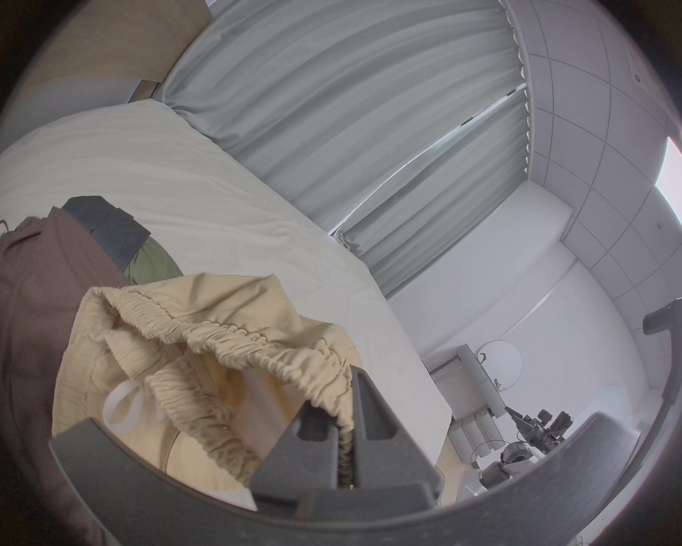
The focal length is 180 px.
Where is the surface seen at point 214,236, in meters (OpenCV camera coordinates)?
(-0.288, -0.083, 0.365)

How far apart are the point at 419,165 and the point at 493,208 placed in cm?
150.0

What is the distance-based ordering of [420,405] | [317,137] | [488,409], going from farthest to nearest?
[488,409], [317,137], [420,405]

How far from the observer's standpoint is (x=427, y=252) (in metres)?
1.981

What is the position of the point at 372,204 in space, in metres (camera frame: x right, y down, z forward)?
(0.243, -0.527, 1.360)

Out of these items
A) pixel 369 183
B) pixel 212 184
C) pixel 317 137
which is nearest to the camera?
pixel 212 184

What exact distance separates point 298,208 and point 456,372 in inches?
104.36

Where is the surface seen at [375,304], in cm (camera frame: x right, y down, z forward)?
(21.8, 19.5, 112.2)

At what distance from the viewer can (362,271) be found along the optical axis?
1510 mm

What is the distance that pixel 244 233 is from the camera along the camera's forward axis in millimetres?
477

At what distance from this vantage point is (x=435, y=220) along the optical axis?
169.8 centimetres

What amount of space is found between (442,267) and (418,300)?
1.694 ft

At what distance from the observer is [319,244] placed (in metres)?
1.024

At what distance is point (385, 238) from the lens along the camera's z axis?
1.701 meters

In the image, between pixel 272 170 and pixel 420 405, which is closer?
pixel 420 405

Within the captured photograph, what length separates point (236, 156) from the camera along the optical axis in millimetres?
818

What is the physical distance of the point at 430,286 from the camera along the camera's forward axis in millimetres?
2165

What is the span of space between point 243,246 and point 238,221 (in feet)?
0.360

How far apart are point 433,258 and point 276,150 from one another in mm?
2011

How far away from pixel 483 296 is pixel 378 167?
1.907 metres

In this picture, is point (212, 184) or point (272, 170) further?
point (272, 170)

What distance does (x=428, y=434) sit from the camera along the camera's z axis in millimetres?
504

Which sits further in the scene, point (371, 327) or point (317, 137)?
point (317, 137)
